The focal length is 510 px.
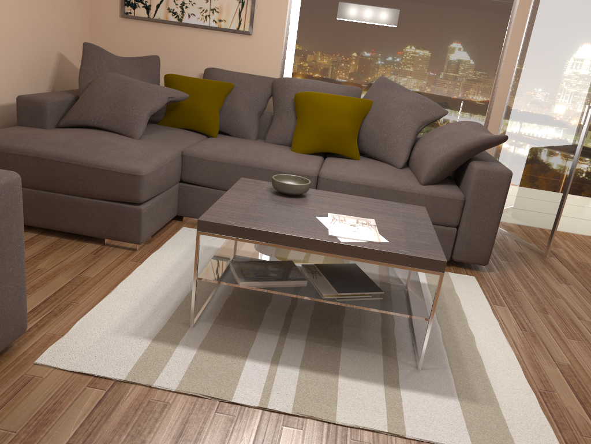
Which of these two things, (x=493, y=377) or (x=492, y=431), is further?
(x=493, y=377)

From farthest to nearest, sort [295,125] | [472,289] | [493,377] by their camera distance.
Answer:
[295,125], [472,289], [493,377]

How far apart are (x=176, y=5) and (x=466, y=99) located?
2.81 metres

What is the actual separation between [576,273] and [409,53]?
2.34m

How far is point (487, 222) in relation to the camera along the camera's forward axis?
11.6ft

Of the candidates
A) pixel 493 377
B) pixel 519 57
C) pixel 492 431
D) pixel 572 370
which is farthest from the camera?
pixel 519 57

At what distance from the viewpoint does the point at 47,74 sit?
4389mm

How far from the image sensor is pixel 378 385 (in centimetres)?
222

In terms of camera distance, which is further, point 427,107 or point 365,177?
point 427,107

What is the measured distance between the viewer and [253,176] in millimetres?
3636

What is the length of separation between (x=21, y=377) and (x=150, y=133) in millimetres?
2302

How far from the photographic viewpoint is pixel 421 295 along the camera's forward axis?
8.28ft

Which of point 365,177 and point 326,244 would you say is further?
point 365,177

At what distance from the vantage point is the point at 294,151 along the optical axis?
402 centimetres

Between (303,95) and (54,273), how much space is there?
7.54 ft

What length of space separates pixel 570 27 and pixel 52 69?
4.29m

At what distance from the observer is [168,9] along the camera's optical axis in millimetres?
4769

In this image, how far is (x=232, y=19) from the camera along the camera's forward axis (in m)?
4.72

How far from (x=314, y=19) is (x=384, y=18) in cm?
62

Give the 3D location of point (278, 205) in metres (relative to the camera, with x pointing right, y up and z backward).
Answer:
(-0.09, 0.09, -2.65)

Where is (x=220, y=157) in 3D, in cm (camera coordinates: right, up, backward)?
(-54, 46, -364)

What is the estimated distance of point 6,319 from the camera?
2001mm

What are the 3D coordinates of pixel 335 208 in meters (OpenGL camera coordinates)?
(0.21, 0.07, -2.72)
